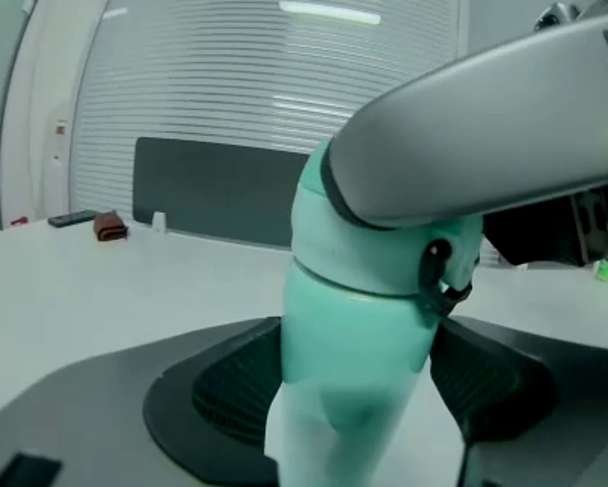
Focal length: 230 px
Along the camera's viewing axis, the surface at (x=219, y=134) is 57.3cm out.
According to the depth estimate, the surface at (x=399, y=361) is 7.0cm from the camera.
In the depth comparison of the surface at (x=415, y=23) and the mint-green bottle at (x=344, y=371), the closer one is the mint-green bottle at (x=344, y=371).
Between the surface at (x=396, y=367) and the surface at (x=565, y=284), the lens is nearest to the surface at (x=396, y=367).
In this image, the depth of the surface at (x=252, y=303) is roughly 39.9cm.
